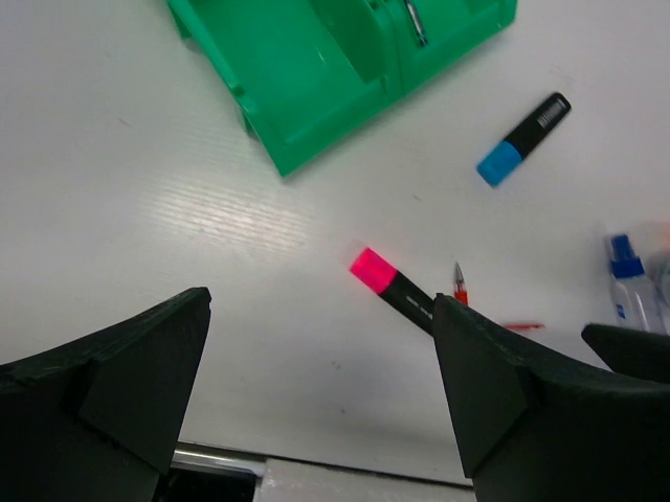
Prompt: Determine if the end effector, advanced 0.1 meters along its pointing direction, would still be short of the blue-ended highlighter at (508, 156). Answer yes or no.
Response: Yes.

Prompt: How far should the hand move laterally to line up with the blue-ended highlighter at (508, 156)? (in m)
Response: Right by 0.154 meters.

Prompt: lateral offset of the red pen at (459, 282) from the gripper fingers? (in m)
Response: Right by 0.114 meters.

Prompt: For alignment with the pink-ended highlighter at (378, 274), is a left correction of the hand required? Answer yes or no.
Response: No.

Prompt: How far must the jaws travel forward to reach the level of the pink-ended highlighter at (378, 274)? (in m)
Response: 0.121 meters.

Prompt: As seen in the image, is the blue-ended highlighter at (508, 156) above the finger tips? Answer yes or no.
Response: Yes.

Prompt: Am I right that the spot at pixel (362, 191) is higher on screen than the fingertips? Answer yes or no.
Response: Yes.

